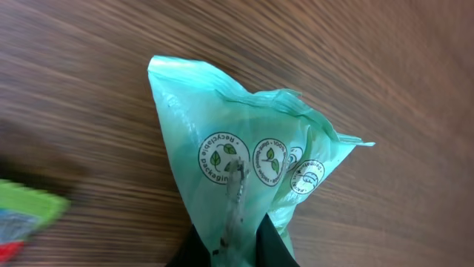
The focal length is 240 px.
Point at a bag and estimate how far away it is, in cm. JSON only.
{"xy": [227, 125], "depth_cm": 7.4}
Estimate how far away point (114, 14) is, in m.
0.081
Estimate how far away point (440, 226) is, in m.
0.243
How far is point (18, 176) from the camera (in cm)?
8.1
